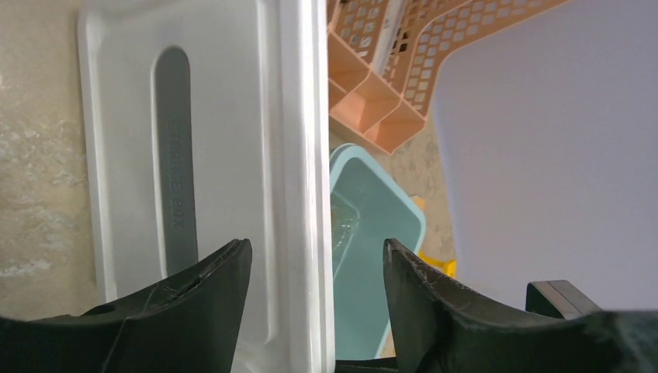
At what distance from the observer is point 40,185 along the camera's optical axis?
10.53 inches

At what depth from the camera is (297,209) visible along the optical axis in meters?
0.160

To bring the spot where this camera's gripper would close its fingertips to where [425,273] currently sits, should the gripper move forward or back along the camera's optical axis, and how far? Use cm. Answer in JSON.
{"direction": "back", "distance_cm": 4.9}

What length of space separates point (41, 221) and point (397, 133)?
0.465m

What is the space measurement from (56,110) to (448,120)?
2.216 feet

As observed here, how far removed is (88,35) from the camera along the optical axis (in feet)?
0.807

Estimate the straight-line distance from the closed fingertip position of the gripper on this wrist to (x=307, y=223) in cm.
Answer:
1.5

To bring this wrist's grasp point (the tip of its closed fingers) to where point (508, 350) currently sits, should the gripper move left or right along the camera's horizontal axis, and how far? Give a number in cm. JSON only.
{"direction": "right", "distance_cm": 3.3}

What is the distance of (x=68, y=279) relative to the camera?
0.289 m

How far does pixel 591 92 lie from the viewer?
543 millimetres

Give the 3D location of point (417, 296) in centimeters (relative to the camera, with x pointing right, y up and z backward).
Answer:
(2.3, -2.9, -9.1)

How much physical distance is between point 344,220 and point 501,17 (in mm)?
375

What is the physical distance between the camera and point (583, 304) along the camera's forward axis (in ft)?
0.581

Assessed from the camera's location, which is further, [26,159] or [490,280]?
[490,280]

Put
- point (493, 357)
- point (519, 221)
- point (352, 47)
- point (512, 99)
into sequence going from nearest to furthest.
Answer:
point (493, 357) → point (352, 47) → point (512, 99) → point (519, 221)

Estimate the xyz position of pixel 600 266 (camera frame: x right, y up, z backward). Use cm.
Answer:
(57.9, -16.8, -71.6)

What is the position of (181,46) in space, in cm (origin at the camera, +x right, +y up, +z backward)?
(-8.9, 8.4, -19.3)

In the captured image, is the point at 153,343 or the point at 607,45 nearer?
the point at 153,343

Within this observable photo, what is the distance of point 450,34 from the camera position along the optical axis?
0.531 metres

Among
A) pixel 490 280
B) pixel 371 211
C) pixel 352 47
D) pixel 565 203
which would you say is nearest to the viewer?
pixel 352 47

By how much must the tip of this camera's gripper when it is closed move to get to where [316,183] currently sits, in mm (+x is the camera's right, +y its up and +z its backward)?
(0, 28, -13)

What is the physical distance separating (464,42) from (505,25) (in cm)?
5.9

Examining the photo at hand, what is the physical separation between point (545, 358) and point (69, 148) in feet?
1.142

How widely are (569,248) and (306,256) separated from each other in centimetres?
79.5

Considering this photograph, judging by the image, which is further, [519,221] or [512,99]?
[519,221]

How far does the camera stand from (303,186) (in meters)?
0.158

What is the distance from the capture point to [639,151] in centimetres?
55.0
